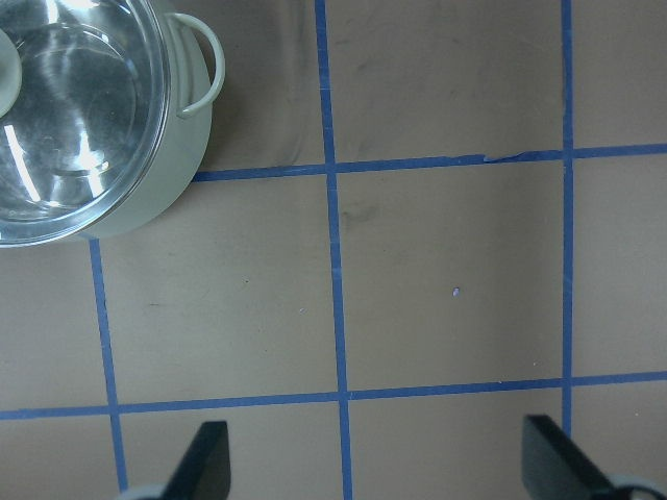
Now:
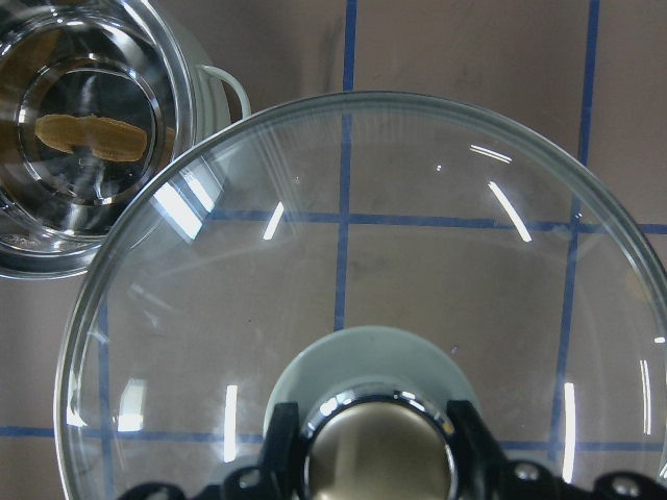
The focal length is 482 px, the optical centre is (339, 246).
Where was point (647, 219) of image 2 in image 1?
[645, 140]
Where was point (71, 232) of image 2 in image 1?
[59, 203]
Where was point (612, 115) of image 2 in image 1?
[593, 35]
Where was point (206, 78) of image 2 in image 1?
[178, 27]
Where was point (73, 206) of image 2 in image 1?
[58, 179]
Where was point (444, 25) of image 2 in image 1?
out of view
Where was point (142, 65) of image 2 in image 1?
[113, 29]
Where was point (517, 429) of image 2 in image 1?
[527, 365]
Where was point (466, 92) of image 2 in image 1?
[442, 27]
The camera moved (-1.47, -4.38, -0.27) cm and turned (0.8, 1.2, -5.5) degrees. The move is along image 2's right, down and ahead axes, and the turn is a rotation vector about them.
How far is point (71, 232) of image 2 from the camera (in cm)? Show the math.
Match in image 1: (59, 203)
Lens distortion: small
Without the rotation = (59, 203) rotated by (-0.8, -1.2, 5.5) degrees = (51, 182)
Disparity in y = 182 - 232 = -50 px
Pixels from centre = 182 - 246 = -64 px
Depth = (focal length * move down - pixels from centre * move ahead) / disparity = (482 * (-4.38) - (-64) * (-0.27)) / (-50) = (-2111.16 - 17.28) / (-50) = -2128.44 / (-50) = 42.6 cm
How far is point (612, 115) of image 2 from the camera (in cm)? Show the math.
Match in image 1: (593, 35)
Lens distortion: small
Without the rotation = (593, 35) rotated by (-0.8, -1.2, 5.5) degrees = (597, 70)
Disparity in y = 70 - 115 = -45 px
Pixels from centre = 70 - 246 = -176 px
Depth = (focal length * move down - pixels from centre * move ahead) / disparity = (482 * (-4.38) - (-176) * (-0.27)) / (-45) = (-2111.16 - 47.52) / (-45) = -2158.68 / (-45) = 48.0 cm
